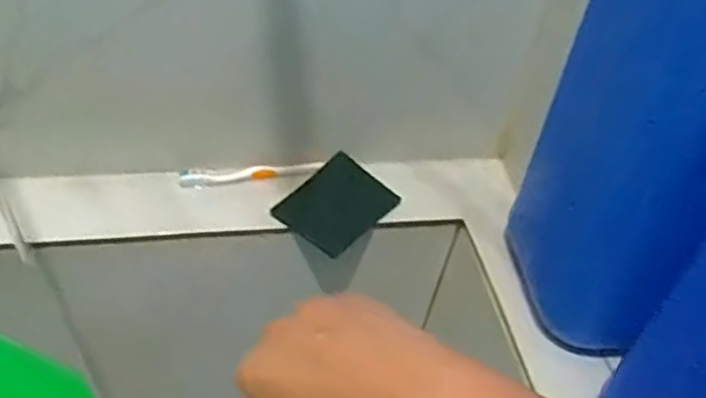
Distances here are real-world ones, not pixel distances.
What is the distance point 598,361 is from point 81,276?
0.450 m

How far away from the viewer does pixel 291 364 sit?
1.009 feet

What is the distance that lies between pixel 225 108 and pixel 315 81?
90mm

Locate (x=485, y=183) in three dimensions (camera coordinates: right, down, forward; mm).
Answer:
(133, -15, 721)

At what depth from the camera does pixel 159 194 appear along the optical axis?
0.685 m

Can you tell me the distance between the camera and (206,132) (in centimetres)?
69.0

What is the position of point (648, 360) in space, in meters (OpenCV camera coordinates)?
(0.196, 0.107, 0.478)

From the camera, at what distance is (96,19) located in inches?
23.17

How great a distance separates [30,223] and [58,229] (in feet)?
0.083

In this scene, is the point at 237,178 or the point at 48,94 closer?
the point at 48,94

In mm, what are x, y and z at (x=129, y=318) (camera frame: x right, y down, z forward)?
(-201, 107, 636)

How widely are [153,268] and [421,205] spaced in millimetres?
262

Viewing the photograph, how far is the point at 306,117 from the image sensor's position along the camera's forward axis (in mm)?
710

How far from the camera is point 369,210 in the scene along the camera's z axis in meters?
0.695

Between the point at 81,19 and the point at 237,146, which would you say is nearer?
the point at 81,19

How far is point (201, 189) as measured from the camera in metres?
0.691

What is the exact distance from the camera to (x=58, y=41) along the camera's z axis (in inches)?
23.32

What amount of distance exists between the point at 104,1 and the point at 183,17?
6.5 centimetres

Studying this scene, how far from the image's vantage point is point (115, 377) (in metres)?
0.630

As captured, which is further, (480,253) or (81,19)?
(480,253)

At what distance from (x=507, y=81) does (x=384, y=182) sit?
6.32 inches
